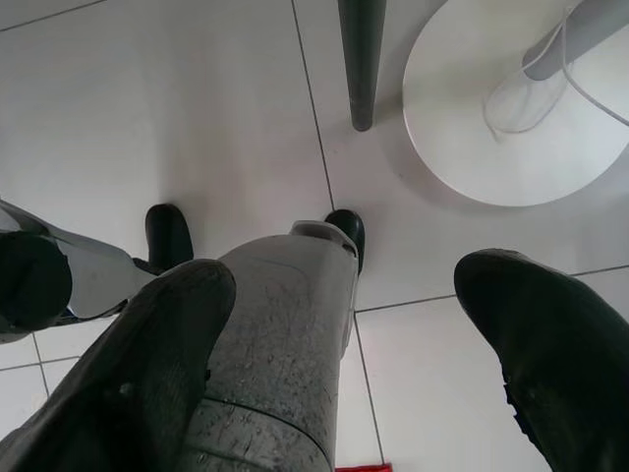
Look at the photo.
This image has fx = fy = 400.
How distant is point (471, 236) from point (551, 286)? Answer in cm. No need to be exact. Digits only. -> 54
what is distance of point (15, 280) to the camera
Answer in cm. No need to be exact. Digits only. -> 29
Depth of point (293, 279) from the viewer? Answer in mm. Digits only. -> 161
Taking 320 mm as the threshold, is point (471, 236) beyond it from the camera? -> yes
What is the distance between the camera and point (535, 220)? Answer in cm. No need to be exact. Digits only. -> 56
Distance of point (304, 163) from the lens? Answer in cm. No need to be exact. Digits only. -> 61
